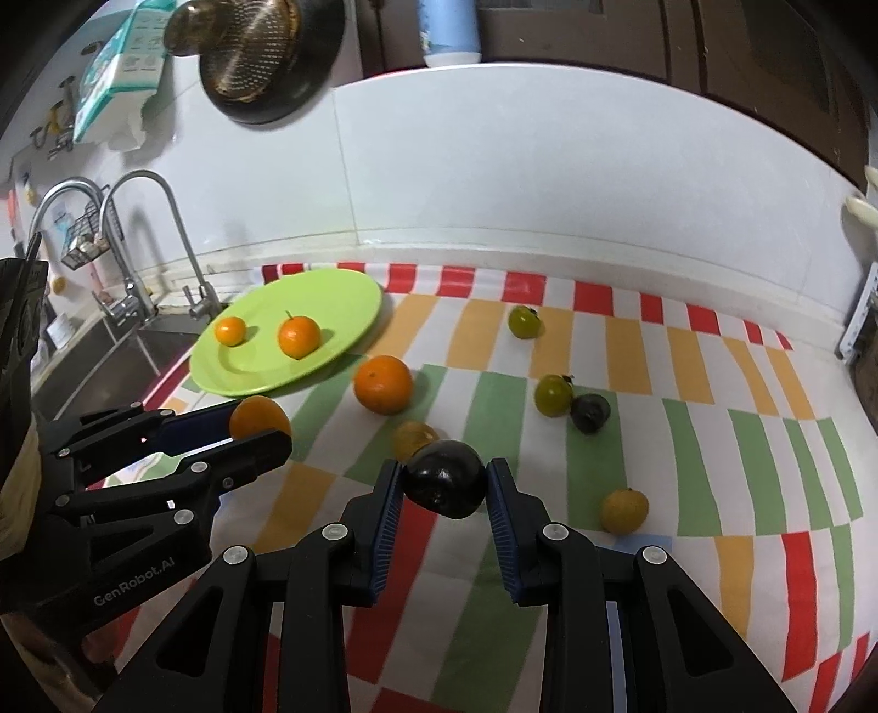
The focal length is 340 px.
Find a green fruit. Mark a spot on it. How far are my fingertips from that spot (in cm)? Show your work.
Where the fingertips would meet: pixel (447, 470), depth: about 12.9 cm
Green fruit: pixel (553, 394), depth: about 21.2 cm
Ahead = object depth - fingertip depth = 21.2 - 12.9 = 8.3 cm
Right of the fingertips: about 6.9 cm
Down from the fingertips: about -2.5 cm
Straight-line distance = sqrt(ahead^2 + right^2 + down^2) = sqrt(8.3^2 + 6.9^2 + (-2.5)^2) = 11.1 cm
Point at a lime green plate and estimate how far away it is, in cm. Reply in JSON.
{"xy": [343, 300], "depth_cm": 34.4}
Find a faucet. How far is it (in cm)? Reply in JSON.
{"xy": [208, 305], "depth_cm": 38.8}
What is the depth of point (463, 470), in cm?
10.9
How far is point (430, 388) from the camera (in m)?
0.254
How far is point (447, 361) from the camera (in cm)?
27.4
